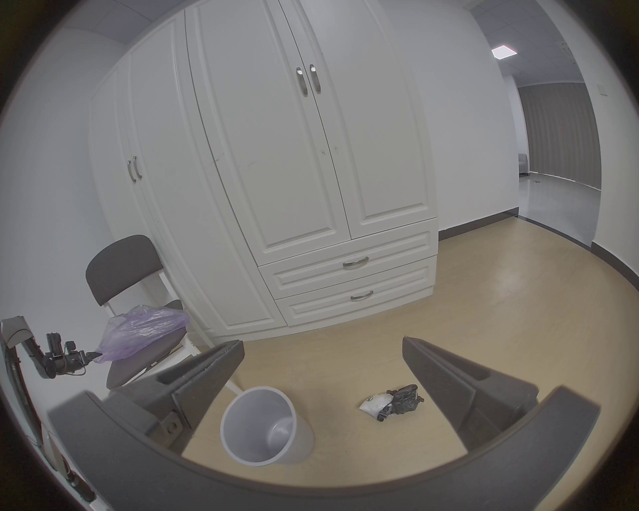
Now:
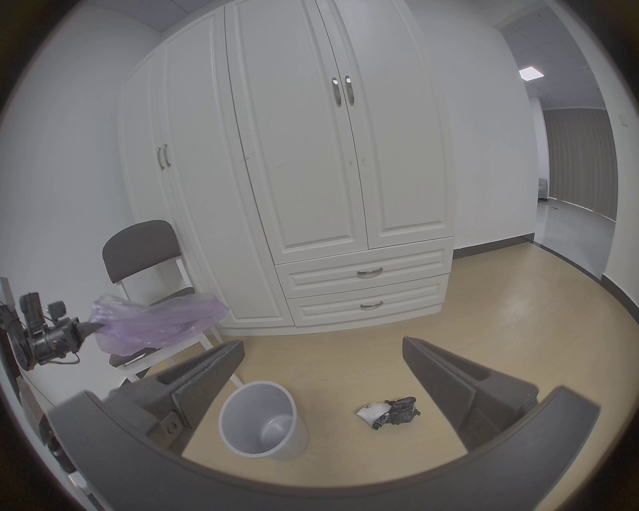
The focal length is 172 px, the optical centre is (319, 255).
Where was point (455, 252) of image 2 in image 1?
[440, 233]
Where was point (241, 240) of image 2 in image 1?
[221, 245]
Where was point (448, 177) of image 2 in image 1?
[425, 158]
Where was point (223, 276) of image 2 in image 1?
[208, 284]
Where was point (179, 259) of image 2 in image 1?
[162, 273]
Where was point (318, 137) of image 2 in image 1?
[287, 130]
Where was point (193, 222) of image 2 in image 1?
[170, 232]
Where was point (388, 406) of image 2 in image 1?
[391, 396]
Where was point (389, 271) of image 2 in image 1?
[376, 260]
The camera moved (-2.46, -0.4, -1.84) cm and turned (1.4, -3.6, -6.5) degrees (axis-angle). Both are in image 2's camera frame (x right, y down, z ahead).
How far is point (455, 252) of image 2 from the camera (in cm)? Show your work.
In image 1: (440, 233)
Lens distortion: too large to triangulate
Estimated depth ≈ 122.9 cm
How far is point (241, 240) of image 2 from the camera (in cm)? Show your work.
In image 1: (221, 245)
Lens distortion: too large to triangulate
Estimated depth ≈ 69.0 cm
